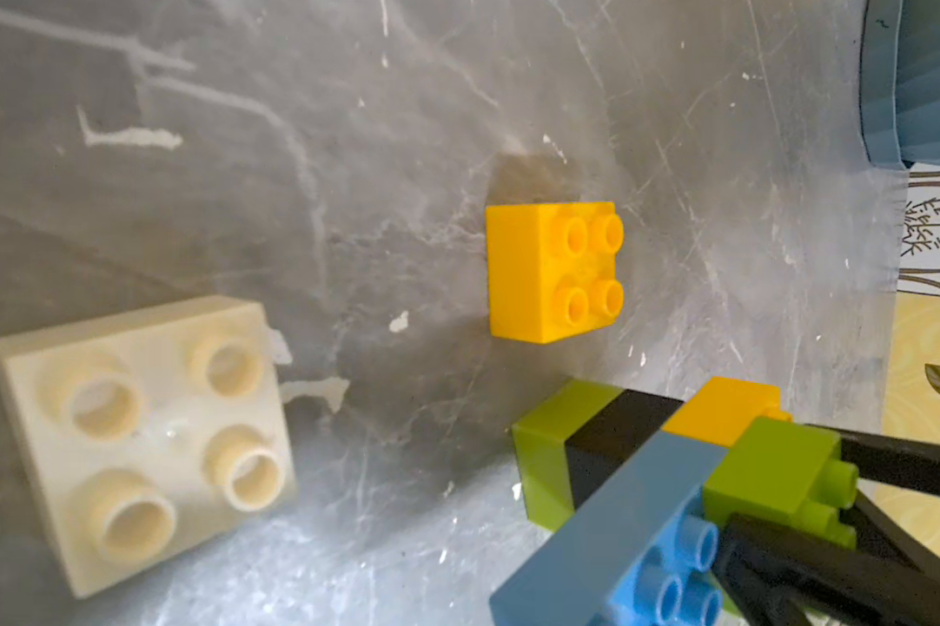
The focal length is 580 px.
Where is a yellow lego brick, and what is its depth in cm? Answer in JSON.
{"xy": [556, 293], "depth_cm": 14.2}
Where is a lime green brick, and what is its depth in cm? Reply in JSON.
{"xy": [573, 405], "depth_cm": 17.2}
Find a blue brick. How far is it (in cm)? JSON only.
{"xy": [625, 561], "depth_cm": 11.2}
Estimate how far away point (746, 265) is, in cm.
27.4
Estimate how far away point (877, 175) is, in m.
0.436
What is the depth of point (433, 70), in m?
0.132
